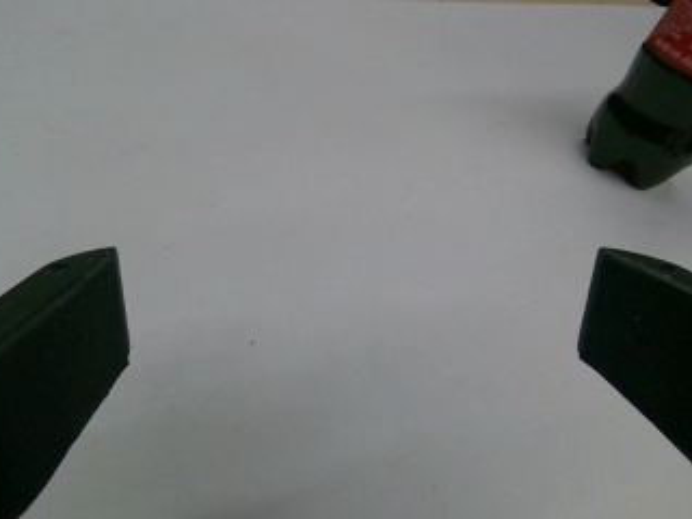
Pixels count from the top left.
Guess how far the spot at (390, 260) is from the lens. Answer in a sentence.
Measured from the camera, the spot at (390, 260) is 19.9 cm away.
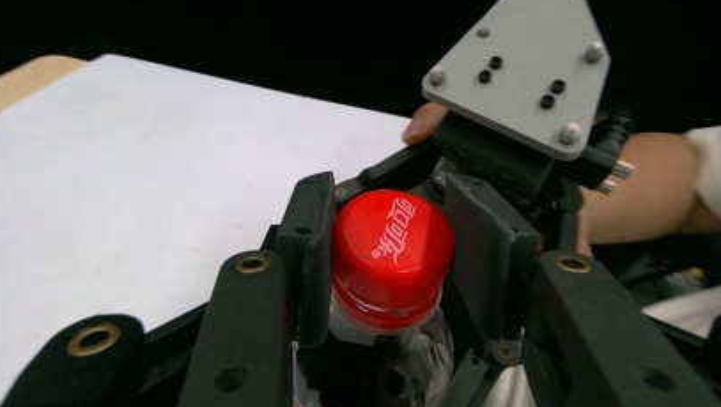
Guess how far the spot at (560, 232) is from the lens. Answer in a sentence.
Measured from the camera, the spot at (560, 232) is 15.2 cm away.
